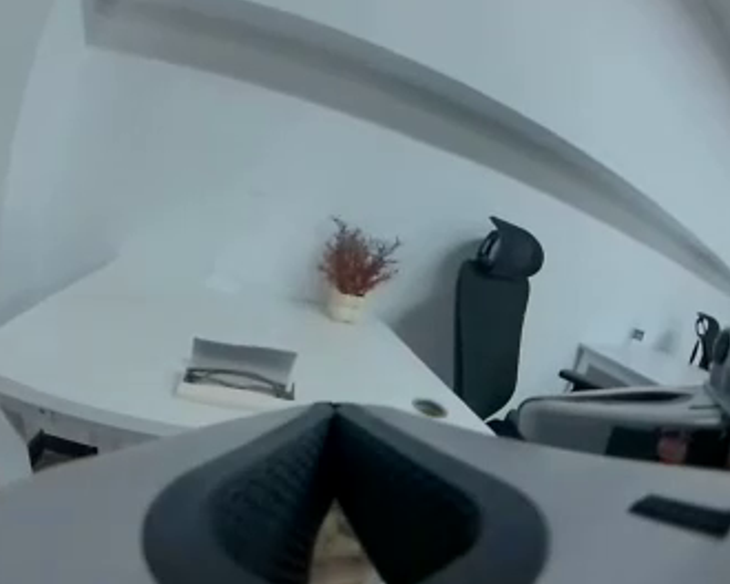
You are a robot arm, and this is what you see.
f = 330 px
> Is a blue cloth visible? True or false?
False.
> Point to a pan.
No pan visible.
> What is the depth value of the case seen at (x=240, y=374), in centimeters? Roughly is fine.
47
